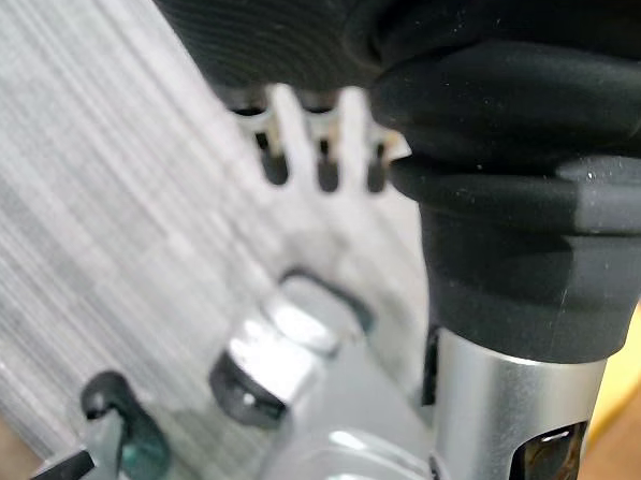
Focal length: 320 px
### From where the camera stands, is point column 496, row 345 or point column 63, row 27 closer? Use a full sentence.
Between point column 496, row 345 and point column 63, row 27, the one closer to the camera is point column 496, row 345.

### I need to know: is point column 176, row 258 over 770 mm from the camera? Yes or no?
No

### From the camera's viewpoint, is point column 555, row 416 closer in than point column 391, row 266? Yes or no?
Yes

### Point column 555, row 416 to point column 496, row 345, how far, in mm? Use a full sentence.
The distance of point column 555, row 416 from point column 496, row 345 is about 22 mm.

